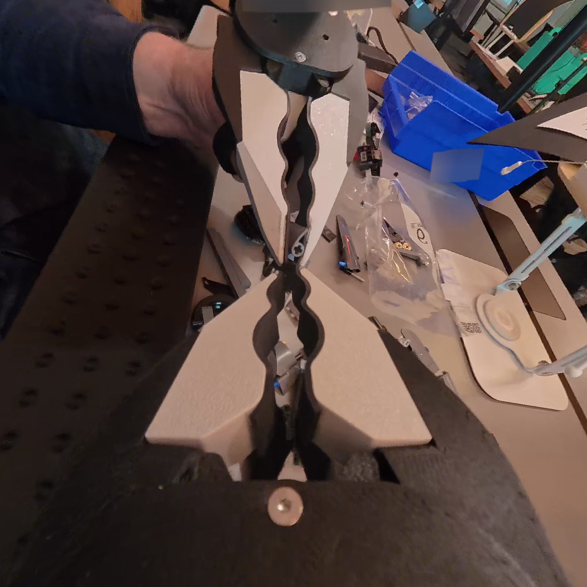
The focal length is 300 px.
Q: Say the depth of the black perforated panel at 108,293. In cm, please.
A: 20.4
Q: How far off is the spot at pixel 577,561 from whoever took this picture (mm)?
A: 272
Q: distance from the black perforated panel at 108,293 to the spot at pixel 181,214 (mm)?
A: 98
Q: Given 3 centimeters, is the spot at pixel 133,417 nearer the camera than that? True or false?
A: False
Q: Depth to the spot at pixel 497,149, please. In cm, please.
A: 54.4
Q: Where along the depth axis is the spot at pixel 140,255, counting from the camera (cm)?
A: 22.9
